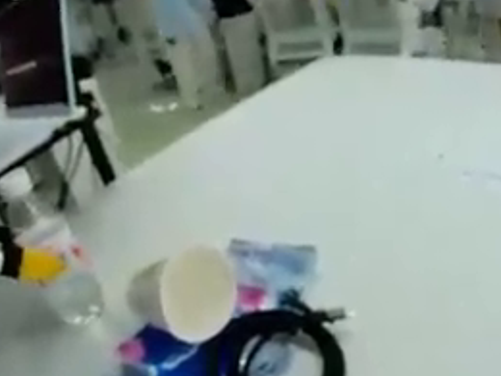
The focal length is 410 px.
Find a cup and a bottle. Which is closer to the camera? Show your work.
Cup: pixel (182, 292), depth ≈ 29.5 cm
Bottle: pixel (41, 228), depth ≈ 35.3 cm
Comparison: 29.5 < 35.3
Closer: cup
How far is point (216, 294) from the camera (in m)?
0.31
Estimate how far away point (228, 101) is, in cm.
353.6
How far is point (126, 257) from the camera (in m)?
0.50
